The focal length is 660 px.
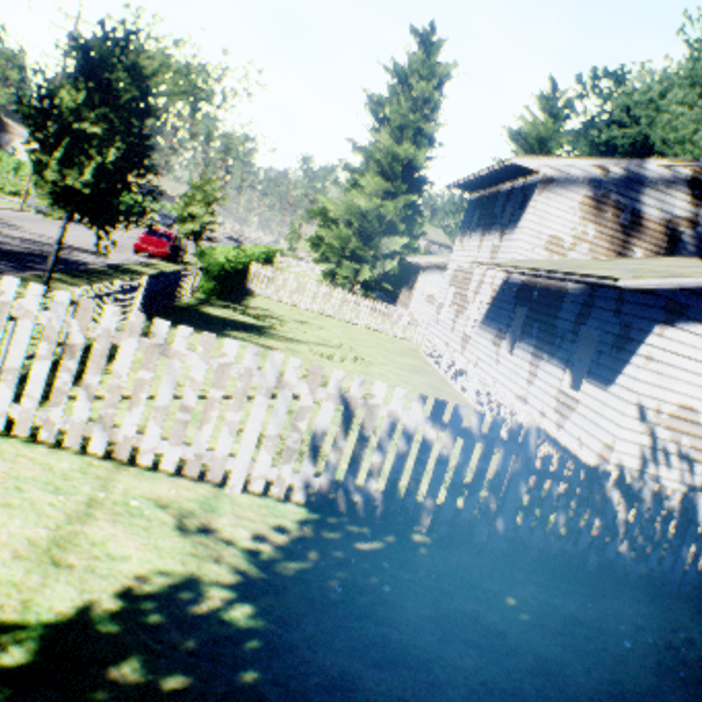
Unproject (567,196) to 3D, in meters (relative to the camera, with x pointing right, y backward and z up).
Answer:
(7.29, -21.00, 5.20)

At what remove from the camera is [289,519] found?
28.8 ft

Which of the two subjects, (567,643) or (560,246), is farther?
(560,246)

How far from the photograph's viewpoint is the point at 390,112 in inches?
1930

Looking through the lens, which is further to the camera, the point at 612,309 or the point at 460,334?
the point at 460,334

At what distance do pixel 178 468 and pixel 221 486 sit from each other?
2.24ft

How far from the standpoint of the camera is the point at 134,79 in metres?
17.0

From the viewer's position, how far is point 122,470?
29.2 feet

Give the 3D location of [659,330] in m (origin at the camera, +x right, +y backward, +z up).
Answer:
(5.78, -11.56, 0.39)

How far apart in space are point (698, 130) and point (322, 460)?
3283 cm

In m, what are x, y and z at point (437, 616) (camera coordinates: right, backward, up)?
(0.99, -7.31, -2.89)

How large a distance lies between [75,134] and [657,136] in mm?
28944

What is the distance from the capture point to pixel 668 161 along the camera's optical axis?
67.1 feet

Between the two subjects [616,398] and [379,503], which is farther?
[616,398]

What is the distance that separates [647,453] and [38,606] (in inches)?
399

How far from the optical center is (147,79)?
684 inches

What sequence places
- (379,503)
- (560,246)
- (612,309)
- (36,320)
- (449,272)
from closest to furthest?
(36,320) → (379,503) → (612,309) → (560,246) → (449,272)

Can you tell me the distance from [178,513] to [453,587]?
338cm

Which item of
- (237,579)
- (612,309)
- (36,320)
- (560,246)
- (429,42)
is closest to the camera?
(237,579)

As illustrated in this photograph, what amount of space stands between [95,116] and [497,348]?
41.1 feet

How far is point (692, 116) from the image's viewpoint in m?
32.0

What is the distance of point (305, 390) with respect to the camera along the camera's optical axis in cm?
895

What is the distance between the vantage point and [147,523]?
25.2 ft
